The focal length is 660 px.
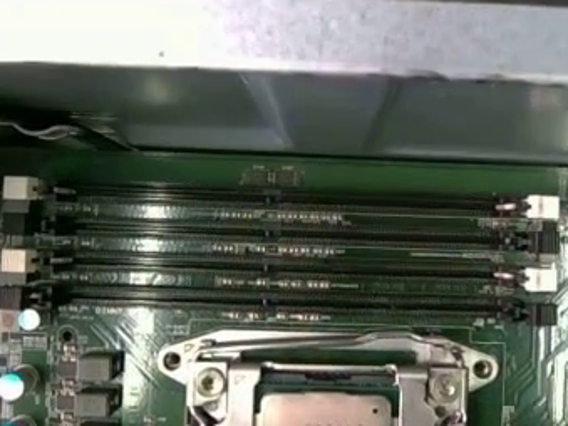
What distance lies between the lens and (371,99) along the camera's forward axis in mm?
122

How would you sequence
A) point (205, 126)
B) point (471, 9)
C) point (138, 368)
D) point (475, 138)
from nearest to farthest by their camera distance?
point (471, 9) → point (475, 138) → point (205, 126) → point (138, 368)

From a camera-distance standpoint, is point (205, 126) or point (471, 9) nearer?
point (471, 9)

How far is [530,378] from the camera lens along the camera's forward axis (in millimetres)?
198

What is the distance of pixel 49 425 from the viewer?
0.208 metres

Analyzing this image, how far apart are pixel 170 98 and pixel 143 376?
93mm

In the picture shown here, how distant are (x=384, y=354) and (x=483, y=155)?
67 mm

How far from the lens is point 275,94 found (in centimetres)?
12.5

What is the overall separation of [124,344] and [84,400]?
1.9 centimetres

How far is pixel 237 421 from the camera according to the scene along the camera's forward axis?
0.197 meters

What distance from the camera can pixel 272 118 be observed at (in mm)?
160

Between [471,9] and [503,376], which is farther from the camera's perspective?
[503,376]

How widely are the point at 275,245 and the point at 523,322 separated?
8.0 centimetres

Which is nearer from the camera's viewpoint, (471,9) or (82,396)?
(471,9)

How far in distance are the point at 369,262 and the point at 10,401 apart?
0.115 m

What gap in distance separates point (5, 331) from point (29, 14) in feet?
0.563

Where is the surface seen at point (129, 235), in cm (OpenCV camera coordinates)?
(-4.6, 0.7, 20.6)

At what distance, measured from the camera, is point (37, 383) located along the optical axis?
0.684 feet

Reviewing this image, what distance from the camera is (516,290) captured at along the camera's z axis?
0.192 metres

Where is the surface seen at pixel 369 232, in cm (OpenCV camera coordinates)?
(2.6, 0.6, 20.0)

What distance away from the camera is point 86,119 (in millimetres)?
190

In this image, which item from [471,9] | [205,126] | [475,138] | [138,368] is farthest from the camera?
[138,368]

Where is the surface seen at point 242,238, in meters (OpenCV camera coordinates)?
(-0.012, 0.008, 0.203)
